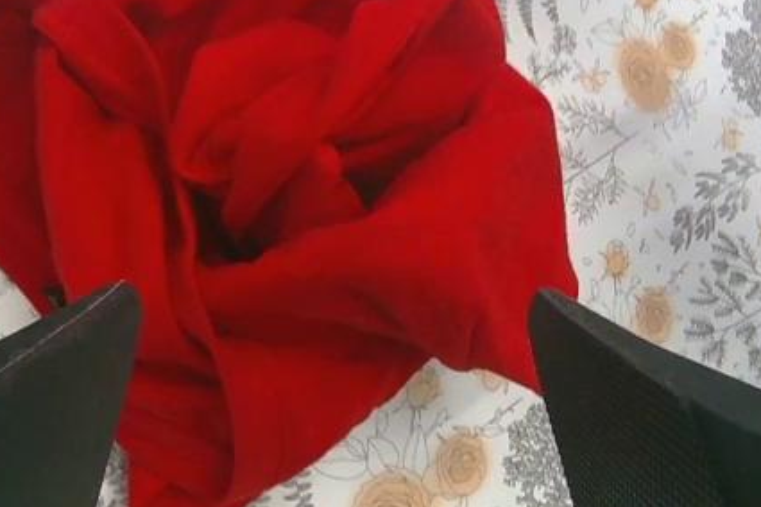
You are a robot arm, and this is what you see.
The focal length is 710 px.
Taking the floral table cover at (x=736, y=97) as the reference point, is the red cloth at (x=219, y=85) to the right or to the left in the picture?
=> Left.
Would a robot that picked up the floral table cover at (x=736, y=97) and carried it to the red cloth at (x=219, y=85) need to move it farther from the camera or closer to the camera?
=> Closer.
